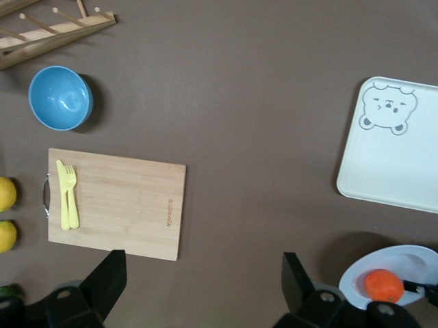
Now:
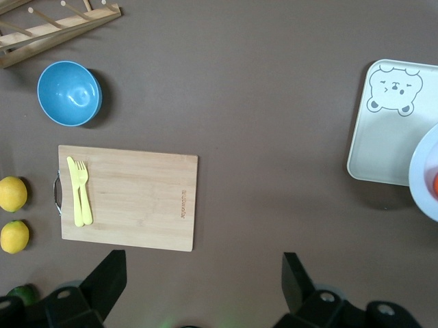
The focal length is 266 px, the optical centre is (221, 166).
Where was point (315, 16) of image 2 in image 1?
[309, 30]
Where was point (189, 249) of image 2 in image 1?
[174, 258]
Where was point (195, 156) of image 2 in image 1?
[183, 166]
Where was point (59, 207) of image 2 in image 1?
[47, 209]
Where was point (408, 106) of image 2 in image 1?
[401, 125]
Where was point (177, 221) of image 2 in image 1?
[163, 229]
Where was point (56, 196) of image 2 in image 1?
[44, 198]
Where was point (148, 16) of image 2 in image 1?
[142, 24]
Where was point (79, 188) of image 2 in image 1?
[67, 191]
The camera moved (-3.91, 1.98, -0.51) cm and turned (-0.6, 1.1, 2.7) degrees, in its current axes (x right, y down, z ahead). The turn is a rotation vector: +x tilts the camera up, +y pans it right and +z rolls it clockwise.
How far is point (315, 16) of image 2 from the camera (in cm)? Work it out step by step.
Match in image 1: (309, 30)
Lens distortion: small
Corrected for the turn = (309, 30) rotated by (0.6, -1.1, -2.7) degrees = (297, 23)
Disparity in x = 297 - 315 = -18 px
Pixels from centre = 297 - 221 = 76 px
Depth = (focal length * move right - pixels from centre * move ahead) / disparity = (266 * (-3.91) - 76 * (-0.51)) / (-18) = (-1040.06 - (-38.76)) / (-18) = -1001.3 / (-18) = 55.6 cm
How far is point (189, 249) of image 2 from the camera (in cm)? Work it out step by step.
Match in image 1: (174, 258)
Lens distortion: small
Corrected for the turn = (174, 258) rotated by (0.6, -1.1, -2.7) degrees = (173, 257)
Disparity in x = 173 - 189 = -16 px
Pixels from centre = 173 - 221 = -48 px
Depth = (focal length * move right - pixels from centre * move ahead) / disparity = (266 * (-3.91) - (-48) * (-0.51)) / (-16) = (-1040.06 - 24.48) / (-16) = -1064.54 / (-16) = 66.5 cm
